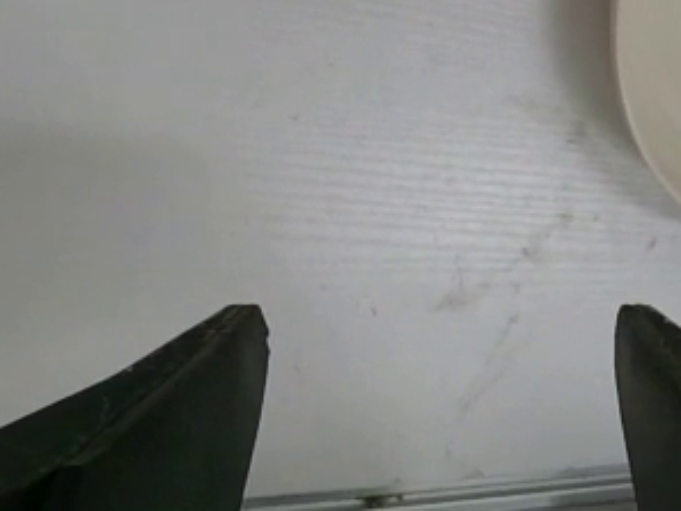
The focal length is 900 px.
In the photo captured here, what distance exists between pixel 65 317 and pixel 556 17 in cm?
19.2

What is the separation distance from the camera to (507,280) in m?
0.345

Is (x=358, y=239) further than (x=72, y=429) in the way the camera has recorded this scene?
Yes

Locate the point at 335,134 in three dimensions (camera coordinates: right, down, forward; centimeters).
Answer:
(-0.1, -4.0, 30.1)

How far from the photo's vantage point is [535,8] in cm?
29.5

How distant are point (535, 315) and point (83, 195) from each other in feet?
0.574

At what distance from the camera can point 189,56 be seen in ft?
0.916

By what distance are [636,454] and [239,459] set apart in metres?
0.058

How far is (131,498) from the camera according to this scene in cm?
9.6

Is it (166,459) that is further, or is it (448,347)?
(448,347)

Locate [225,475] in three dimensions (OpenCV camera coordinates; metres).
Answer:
(-0.015, 0.030, 0.129)

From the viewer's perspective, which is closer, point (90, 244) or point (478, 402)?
point (90, 244)

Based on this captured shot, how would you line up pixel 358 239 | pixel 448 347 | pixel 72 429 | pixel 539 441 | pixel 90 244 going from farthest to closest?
pixel 539 441 > pixel 448 347 > pixel 358 239 > pixel 90 244 > pixel 72 429

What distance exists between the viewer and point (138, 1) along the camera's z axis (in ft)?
0.882

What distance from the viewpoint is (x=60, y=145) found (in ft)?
0.932

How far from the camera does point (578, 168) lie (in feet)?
1.076

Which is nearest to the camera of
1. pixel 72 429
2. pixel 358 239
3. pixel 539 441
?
pixel 72 429

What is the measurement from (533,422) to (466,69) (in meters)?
0.163

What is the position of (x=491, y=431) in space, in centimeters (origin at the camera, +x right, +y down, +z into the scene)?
(6.5, 7.5, 38.0)

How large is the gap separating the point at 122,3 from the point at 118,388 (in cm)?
18.6

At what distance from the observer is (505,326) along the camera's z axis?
1.164 feet

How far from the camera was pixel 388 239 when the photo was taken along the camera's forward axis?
32.4 centimetres

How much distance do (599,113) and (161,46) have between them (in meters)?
0.154
